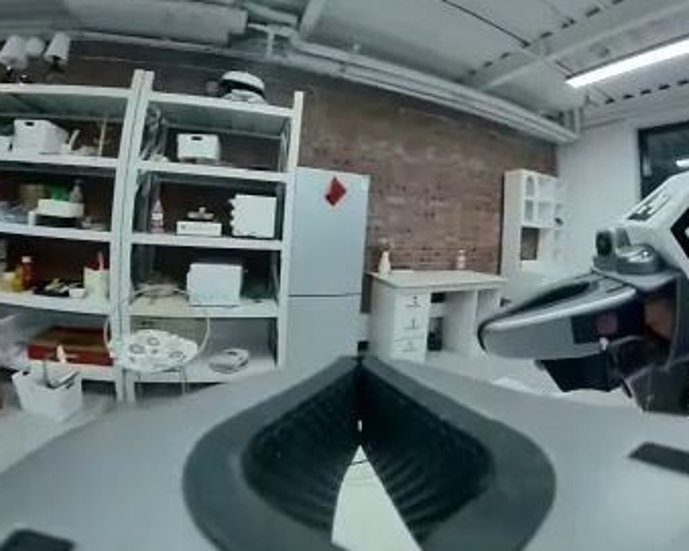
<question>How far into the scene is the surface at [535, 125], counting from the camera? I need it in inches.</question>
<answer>120</answer>
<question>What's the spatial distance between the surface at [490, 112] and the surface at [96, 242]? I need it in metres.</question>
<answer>3.96</answer>
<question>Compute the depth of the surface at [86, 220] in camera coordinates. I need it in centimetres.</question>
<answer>155</answer>
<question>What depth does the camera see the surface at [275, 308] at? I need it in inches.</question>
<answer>78</answer>
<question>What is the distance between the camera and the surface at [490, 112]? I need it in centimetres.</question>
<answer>288</answer>
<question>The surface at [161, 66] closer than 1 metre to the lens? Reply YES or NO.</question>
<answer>NO</answer>
